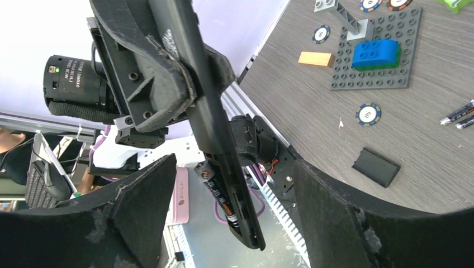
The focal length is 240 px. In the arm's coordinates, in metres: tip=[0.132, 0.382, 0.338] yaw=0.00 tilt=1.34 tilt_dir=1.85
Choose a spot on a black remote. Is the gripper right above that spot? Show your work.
Black remote: at (214, 131)
Spot straight below the gripper: (233, 162)
Error right in the image ≈ 0.020 m (measured parallel to the ground, though from here the point appears left of the landing spot)
Error up in the image ≈ 0.008 m
Image right, in the arm's axes = (cos(yaw), sin(yaw)) = (cos(0.00), sin(0.00)) = (1.000, 0.000)
Image up, in the arm's axes = (-sin(yaw), cos(yaw)) = (0.000, 1.000)
Move = error right · image right + error up · image up = 0.020 · (1.000, 0.000) + 0.008 · (0.000, 1.000) = (0.020, 0.008) m
Target = tip + move = (0.132, 0.382) + (0.020, 0.008) = (0.152, 0.390) m
Distance to move = √(0.020² + 0.008²) = 0.022 m
Lined up (within 0.02 m)? 0.022 ≥ 0.02, so no
